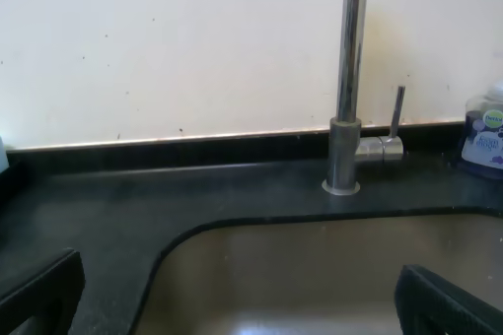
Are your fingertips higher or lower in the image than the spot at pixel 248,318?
Higher.

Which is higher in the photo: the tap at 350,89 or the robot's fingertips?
The tap at 350,89.

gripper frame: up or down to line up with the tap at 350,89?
Down.

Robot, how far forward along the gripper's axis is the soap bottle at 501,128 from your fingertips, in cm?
30.4 centimetres.

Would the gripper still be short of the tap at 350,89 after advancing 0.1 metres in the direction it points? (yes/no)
Yes.

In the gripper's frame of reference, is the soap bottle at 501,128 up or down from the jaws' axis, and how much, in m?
0.076 metres down.

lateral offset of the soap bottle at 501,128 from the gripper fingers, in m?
0.318 metres to the right.

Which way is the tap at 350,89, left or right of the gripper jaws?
Right.

